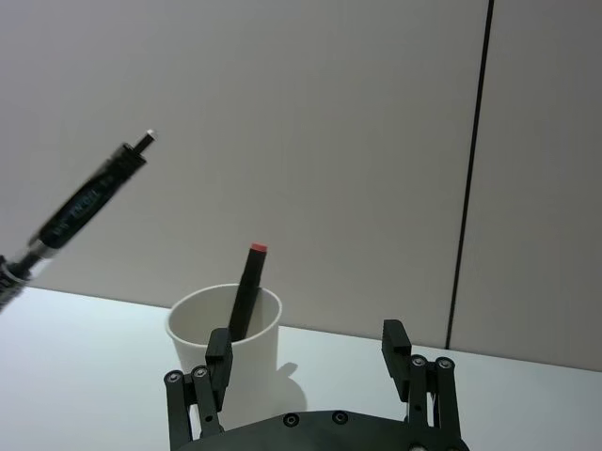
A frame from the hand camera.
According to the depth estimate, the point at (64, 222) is 141 mm from the camera.
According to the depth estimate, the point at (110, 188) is 144 mm from the camera.
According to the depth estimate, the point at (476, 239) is 354 mm from the camera.
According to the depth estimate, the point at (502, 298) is 367 mm from the camera.
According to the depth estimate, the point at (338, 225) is 391 mm from the camera.
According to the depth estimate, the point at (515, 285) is 358 mm from the camera.
